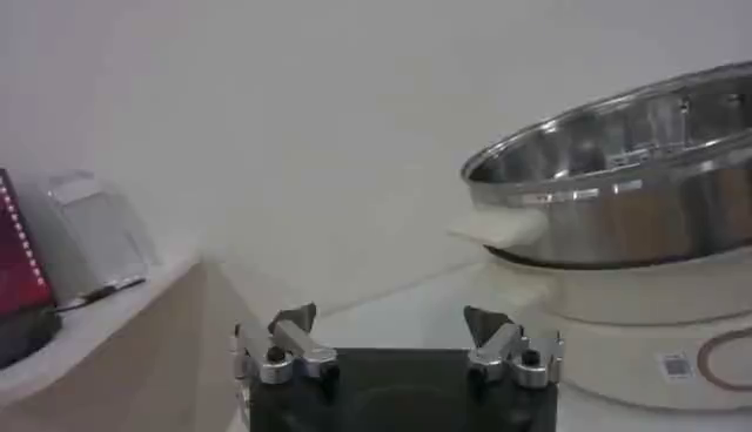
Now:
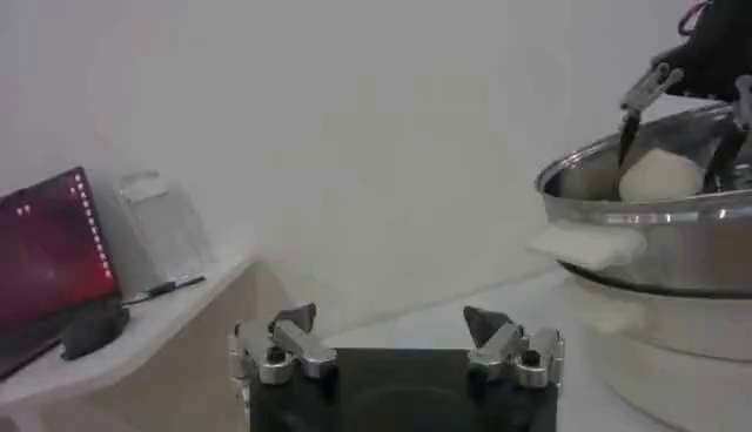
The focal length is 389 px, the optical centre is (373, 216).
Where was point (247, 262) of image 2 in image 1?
[191, 261]
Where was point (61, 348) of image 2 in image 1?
out of view
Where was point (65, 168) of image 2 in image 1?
out of view
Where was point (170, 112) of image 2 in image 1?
[102, 109]
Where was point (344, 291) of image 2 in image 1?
[294, 286]
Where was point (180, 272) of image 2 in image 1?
[120, 277]
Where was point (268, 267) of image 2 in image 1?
[215, 266]
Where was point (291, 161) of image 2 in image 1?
[234, 157]
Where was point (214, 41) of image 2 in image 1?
[145, 35]
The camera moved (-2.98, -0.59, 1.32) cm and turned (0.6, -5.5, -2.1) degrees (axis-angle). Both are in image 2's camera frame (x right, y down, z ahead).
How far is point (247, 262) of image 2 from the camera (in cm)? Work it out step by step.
Match in image 1: (191, 261)
Lens distortion: small
Without the rotation = (191, 261) rotated by (-0.6, 5.5, 2.1) degrees = (233, 258)
Disparity in x = 233 - 247 = -14 px
Pixels from centre = 233 - 373 = -140 px
Depth = (focal length × move right - pixels from centre × move ahead) / disparity = (389 × (-2.98) - (-140) × 1.32) / (-14) = (-1159.22 - (-184.8)) / (-14) = -974.42 / (-14) = 69.6 cm
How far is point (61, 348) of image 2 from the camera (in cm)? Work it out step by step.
Match in image 1: out of view, so can't triangulate
Depth ≈ 54.4 cm
